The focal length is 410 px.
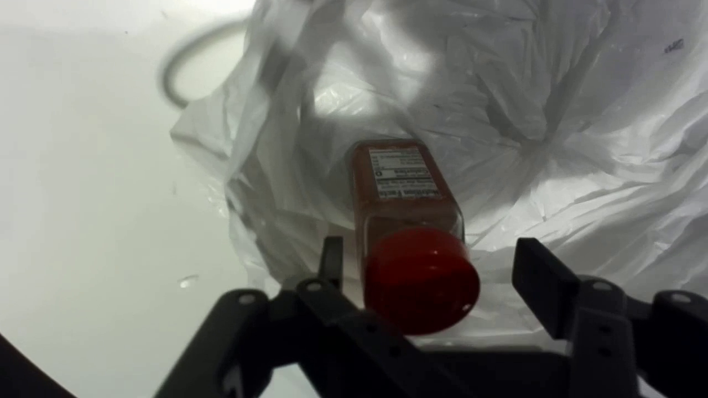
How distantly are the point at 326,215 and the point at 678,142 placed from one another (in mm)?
198

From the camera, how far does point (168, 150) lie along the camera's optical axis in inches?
9.14

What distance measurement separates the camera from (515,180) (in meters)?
0.229

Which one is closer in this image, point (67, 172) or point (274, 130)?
point (274, 130)

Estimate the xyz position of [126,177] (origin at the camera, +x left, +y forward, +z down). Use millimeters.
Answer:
(135, 240, -15)

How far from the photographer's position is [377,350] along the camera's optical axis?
86mm

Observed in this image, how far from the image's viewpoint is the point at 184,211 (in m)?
0.255

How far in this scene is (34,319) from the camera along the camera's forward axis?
0.299 m

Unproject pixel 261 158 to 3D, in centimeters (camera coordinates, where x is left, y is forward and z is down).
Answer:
(4.6, 20.1, -2.2)

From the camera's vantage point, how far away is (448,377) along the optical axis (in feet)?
0.250

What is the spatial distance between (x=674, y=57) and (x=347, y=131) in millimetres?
166

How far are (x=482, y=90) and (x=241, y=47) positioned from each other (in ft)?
0.403

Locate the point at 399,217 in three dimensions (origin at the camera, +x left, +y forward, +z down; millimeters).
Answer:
(-17, 152, 6)

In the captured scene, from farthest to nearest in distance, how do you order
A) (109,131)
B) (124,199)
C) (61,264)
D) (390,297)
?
(61,264) → (124,199) → (109,131) → (390,297)

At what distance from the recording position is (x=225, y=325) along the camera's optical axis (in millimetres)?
101

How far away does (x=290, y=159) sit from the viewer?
0.685 feet

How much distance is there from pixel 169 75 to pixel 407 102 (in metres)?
0.123

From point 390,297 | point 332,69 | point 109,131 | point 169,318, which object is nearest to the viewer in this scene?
point 390,297

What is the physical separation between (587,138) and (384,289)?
0.519 ft

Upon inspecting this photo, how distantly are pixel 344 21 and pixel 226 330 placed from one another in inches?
5.56

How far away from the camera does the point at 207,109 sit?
0.216m

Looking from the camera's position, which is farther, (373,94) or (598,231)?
(598,231)
